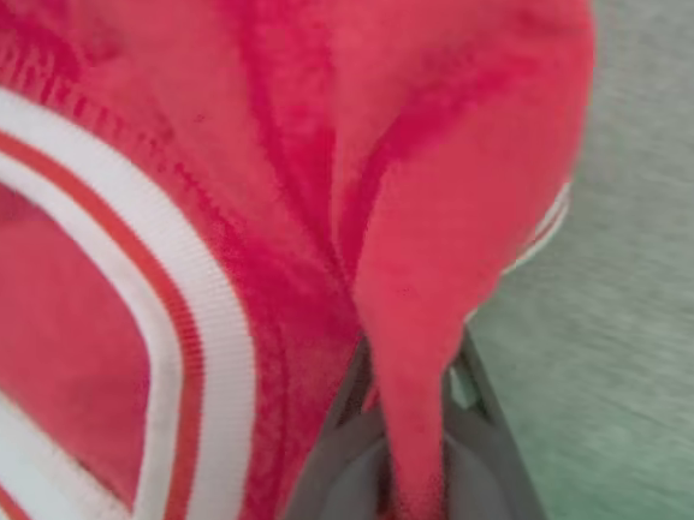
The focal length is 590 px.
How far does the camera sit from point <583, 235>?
The camera is 123 millimeters from point <583, 235>.
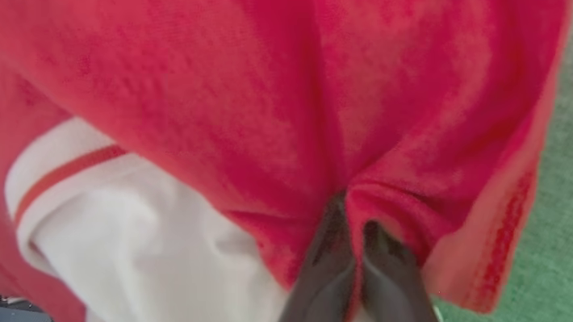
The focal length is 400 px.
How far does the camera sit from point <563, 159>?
The camera is 71 millimeters from point <563, 159>.
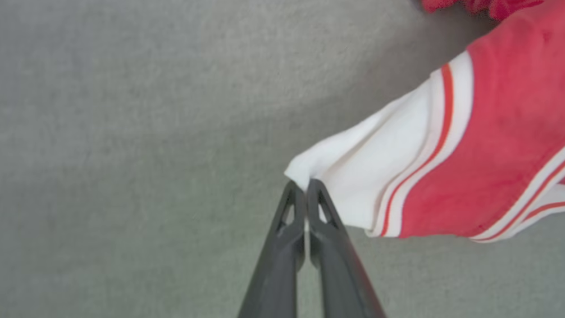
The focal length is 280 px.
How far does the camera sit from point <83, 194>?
The camera is 155 millimeters from point <83, 194>.
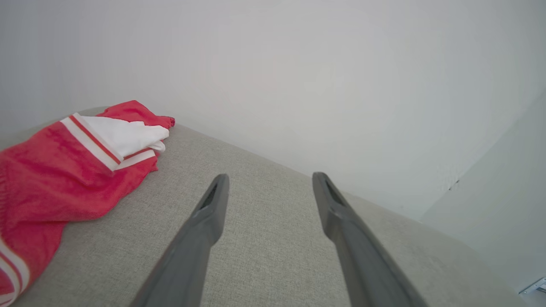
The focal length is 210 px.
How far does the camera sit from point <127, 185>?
The camera is 249 millimeters from point <127, 185>.
